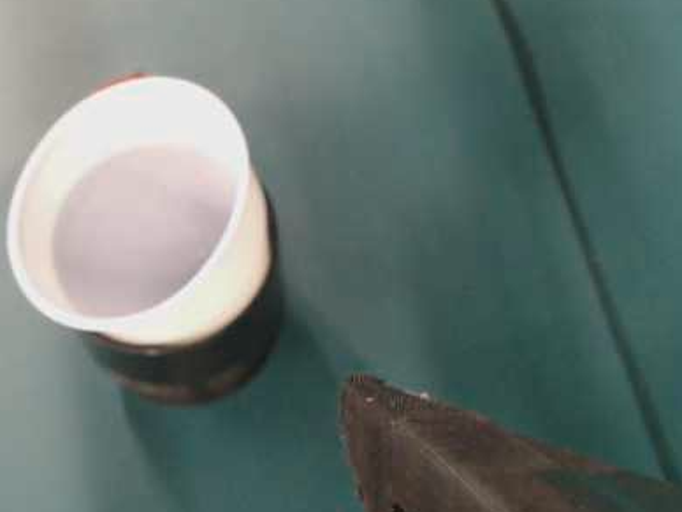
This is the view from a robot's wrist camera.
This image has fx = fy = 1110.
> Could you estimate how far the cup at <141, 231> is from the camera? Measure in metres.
0.362 metres
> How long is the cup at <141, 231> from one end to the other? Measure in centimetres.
10.6 centimetres
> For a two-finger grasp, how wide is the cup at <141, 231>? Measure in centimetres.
7.5 centimetres
